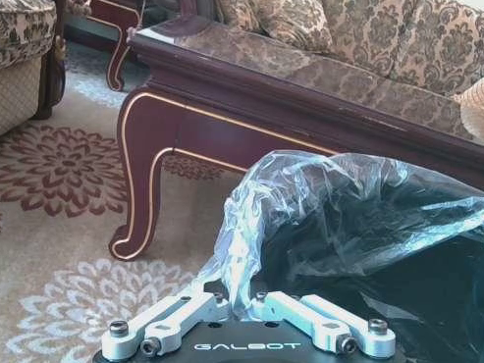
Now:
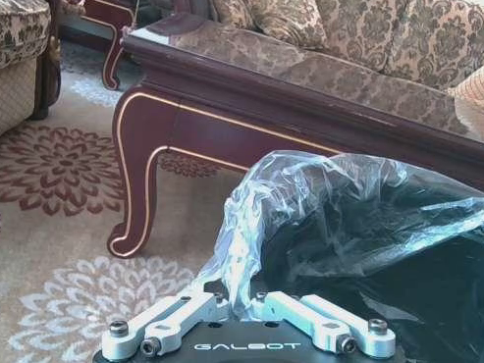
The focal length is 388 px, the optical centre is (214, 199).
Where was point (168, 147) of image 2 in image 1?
[173, 149]
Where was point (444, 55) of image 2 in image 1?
[450, 61]
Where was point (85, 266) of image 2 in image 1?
[86, 268]
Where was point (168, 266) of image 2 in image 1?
[171, 270]
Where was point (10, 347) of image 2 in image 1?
[8, 351]
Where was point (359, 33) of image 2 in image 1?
[365, 38]
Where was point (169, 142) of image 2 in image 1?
[174, 144]
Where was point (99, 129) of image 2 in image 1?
[103, 129]
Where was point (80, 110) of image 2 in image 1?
[83, 110]
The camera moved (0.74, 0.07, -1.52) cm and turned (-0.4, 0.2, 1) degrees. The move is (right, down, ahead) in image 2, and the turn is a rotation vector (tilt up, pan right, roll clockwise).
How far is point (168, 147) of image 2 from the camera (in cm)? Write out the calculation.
In image 1: (173, 149)
Lens distortion: small
Corrected for the turn = (173, 149) rotated by (0.4, -0.2, -1) degrees = (171, 147)
Shift in x = 171 - 168 = 3 px, too small to triangulate
Depth by eye ~ 78.6 cm
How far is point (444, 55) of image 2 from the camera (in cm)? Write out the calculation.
In image 1: (450, 61)
Lens distortion: small
Corrected for the turn = (450, 61) rotated by (0.4, -0.2, -1) degrees = (446, 54)
Shift in x = 446 - 444 = 2 px, too small to triangulate
Depth by eye ~ 224.8 cm
